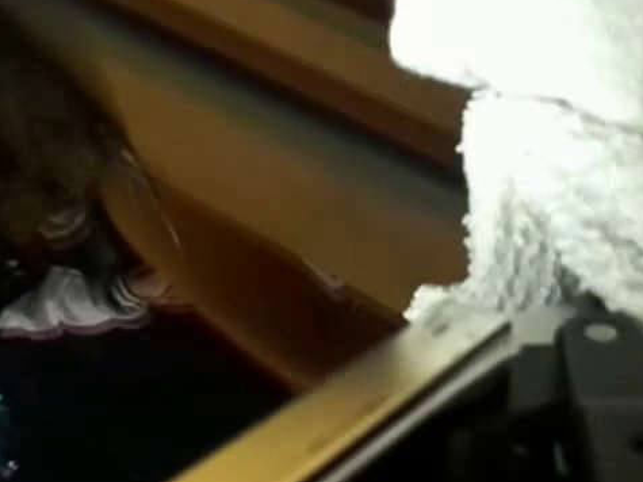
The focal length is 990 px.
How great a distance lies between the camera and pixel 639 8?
12.2 centimetres

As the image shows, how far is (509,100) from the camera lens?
0.436 ft

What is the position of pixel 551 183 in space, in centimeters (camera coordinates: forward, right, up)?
(13.0, 3.1, 0.8)

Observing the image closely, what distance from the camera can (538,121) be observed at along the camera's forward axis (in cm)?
13.1

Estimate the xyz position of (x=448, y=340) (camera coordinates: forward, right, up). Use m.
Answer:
(0.123, 0.016, -0.012)

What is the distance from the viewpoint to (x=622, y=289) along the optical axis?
0.415 ft

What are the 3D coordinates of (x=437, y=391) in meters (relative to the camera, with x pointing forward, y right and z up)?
(0.113, 0.013, -0.017)

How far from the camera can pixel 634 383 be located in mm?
106

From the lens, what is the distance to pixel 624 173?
0.411 ft

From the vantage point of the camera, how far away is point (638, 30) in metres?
0.12

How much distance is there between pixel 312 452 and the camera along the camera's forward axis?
0.10 m

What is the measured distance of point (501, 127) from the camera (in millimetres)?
134
